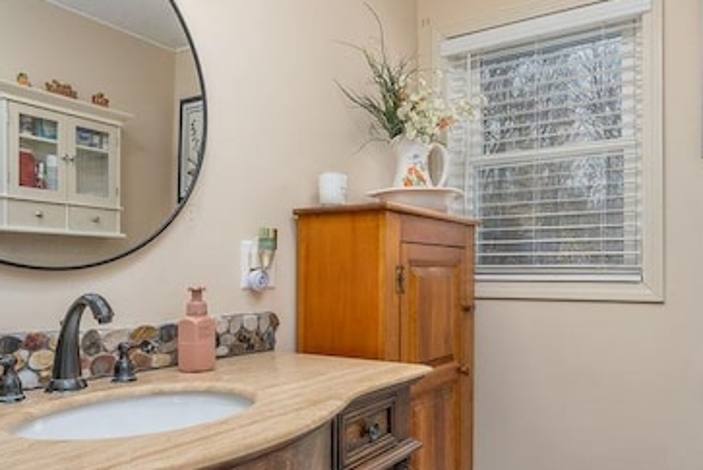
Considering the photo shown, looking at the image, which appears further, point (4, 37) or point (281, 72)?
point (281, 72)

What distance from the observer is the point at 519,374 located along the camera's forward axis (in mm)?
2176

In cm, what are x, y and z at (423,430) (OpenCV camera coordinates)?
(23, 62, 173)

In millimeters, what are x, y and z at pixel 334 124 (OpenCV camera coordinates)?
(-58, -391, 2064)

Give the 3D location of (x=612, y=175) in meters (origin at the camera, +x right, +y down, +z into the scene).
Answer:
(0.98, -0.22, 2.08)

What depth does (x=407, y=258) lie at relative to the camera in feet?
5.60

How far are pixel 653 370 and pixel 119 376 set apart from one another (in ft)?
5.66

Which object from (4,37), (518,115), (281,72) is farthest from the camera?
(518,115)

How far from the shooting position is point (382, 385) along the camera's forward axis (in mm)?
1188

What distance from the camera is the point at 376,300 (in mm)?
1621

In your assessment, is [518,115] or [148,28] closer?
[148,28]

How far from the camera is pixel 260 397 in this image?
108 cm

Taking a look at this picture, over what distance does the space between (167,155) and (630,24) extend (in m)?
1.72

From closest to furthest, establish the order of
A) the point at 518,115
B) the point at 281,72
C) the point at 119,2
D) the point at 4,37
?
the point at 4,37
the point at 119,2
the point at 281,72
the point at 518,115

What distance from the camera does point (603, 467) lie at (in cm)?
197

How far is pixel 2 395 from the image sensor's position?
104cm

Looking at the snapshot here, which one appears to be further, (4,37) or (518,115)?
(518,115)

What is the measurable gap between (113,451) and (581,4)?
86.6 inches

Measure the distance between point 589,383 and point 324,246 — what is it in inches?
44.7

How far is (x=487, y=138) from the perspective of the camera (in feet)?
7.84

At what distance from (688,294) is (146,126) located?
70.4 inches

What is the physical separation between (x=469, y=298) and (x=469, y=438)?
51cm

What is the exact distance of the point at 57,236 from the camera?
1.23 m
